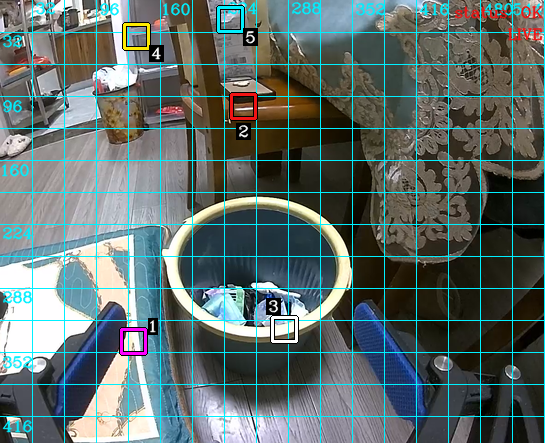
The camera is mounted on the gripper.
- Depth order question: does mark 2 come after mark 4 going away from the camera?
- No.
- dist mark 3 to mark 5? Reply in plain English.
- Around 54.8 cm.
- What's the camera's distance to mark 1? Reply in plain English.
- Its depth is about 30.1 cm.
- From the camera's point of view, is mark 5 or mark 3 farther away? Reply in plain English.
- Mark 5 is the more distant one.
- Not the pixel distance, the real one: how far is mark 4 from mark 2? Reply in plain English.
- ~119.4 cm
